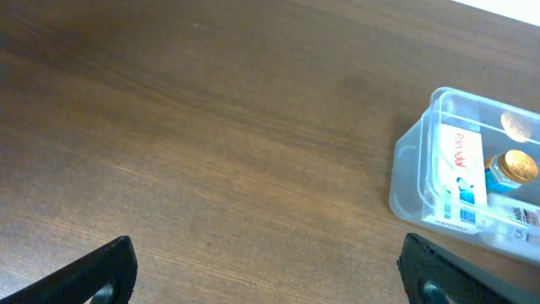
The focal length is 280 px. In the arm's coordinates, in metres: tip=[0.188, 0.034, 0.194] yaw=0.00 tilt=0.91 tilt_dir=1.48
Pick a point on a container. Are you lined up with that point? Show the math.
Container: at (469, 127)
Going straight down, the gripper lands at: (245, 273)
Gap right in the image ≈ 0.262 m
Gap up in the image ≈ 0.162 m
Image right, in the arm's axes = (cos(yaw), sin(yaw)) = (cos(0.00), sin(0.00)) = (1.000, 0.000)
Image up, in the arm's axes = (-sin(yaw), cos(yaw)) = (0.000, 1.000)
Move = gap right × image right + gap up × image up = 0.262 × (1.000, 0.000) + 0.162 × (0.000, 1.000) = (0.262, 0.162) m
Goal = tip + move = (0.188, 0.034) + (0.262, 0.162) = (0.450, 0.196) m
Length of the move = √(0.262² + 0.162²) = 0.308 m
Lined up (within 0.02 m)? 0.308 ≥ 0.02, so no
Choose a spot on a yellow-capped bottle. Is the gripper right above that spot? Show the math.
Yellow-capped bottle: at (510, 165)
Going straight down, the gripper lands at: (245, 273)
Gap right in the image ≈ 0.303 m
Gap up in the image ≈ 0.116 m
Image right, in the arm's axes = (cos(yaw), sin(yaw)) = (cos(0.00), sin(0.00)) = (1.000, 0.000)
Image up, in the arm's axes = (-sin(yaw), cos(yaw)) = (0.000, 1.000)
Move = gap right × image right + gap up × image up = 0.303 × (1.000, 0.000) + 0.116 × (0.000, 1.000) = (0.303, 0.116) m
Goal = tip + move = (0.188, 0.034) + (0.303, 0.116) = (0.491, 0.150) m
Length of the move = √(0.303² + 0.116²) = 0.324 m
Lined up (within 0.02 m)? 0.324 ≥ 0.02, so no
